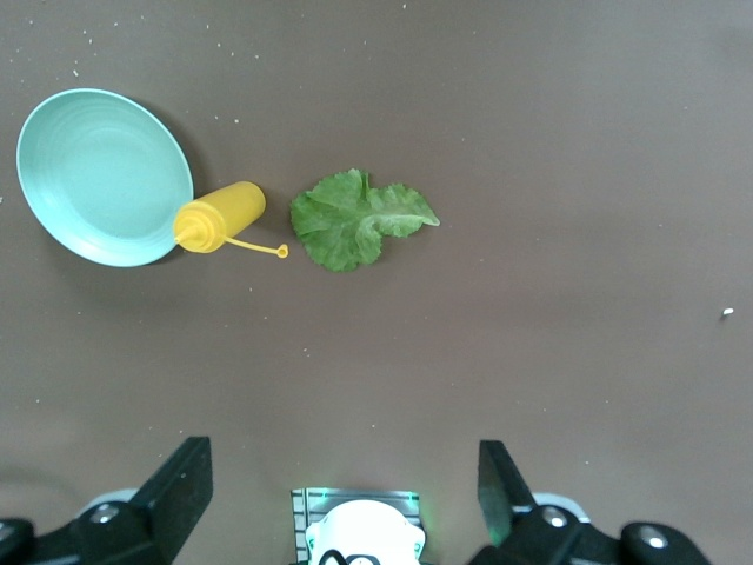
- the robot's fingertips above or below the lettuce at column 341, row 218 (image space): below
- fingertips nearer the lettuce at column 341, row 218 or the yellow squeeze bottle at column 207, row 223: yellow squeeze bottle
